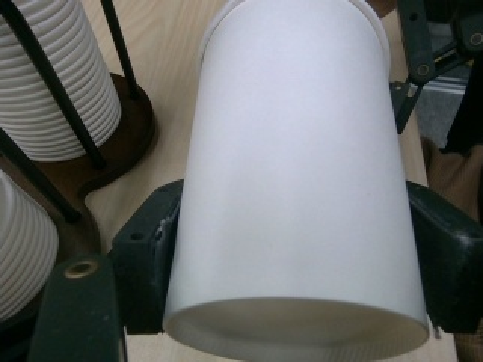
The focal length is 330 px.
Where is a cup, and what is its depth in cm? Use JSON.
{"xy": [293, 174], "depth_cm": 6.5}
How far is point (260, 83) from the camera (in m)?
0.077
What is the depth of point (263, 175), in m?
0.066
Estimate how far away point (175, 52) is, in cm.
29.3
